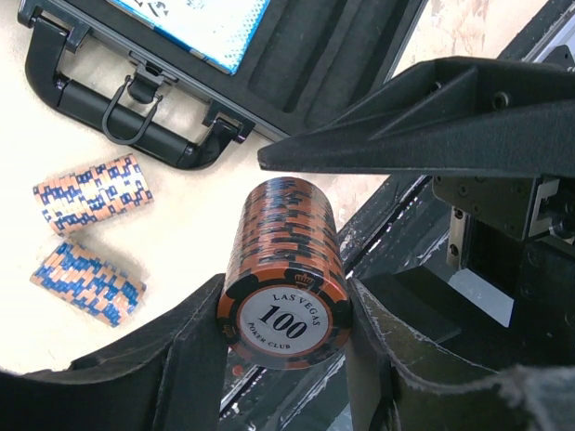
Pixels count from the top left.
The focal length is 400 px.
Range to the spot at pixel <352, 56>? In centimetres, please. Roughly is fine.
~35 centimetres

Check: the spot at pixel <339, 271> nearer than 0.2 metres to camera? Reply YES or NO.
YES

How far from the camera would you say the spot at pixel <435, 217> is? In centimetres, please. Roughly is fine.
~45 centimetres

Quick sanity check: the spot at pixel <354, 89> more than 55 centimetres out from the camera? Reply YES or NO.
NO

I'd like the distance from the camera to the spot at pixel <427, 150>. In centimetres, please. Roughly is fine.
~11 centimetres

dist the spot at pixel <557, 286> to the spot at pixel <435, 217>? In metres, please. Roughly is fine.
~0.32 metres

